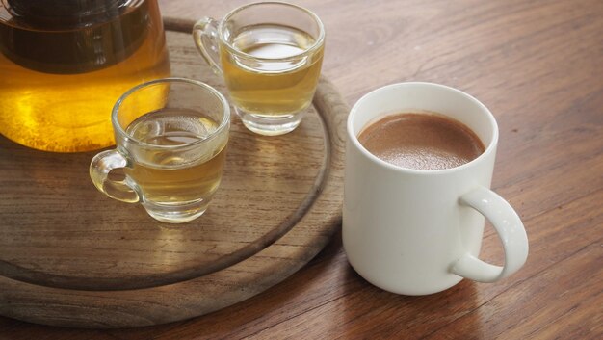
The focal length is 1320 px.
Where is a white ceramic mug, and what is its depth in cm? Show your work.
Position in the image: (424, 202)
Edges: (397, 85), (443, 289)
Apparent span = √((443 - 397)² + (289 - 85)²) = 209 px
Actual span ≈ 11.5 cm
Depth = focal length · actual span / apparent span = 1320 · 11.5 / 209 = 72.6 cm
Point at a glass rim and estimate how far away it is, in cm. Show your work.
Position in the image: (170, 80)
Edges: (111, 114), (229, 109)
Apparent span = √((229 - 111)² + (114 - 109)²) = 118 px
Actual span ≈ 6.8 cm
Depth = focal length · actual span / apparent span = 1320 · 6.8 / 118 = 76.1 cm
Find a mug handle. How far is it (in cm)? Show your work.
Position in the image: (505, 233)
Edges: (492, 281), (495, 193)
Apparent span = √((495 - 492)² + (281 - 193)²) = 88 px
Actual span ≈ 4.7 cm
Depth = focal length · actual span / apparent span = 1320 · 4.7 / 88 = 70.5 cm
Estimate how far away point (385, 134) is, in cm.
74.9
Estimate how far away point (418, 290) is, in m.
0.746
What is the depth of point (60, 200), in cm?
79.7
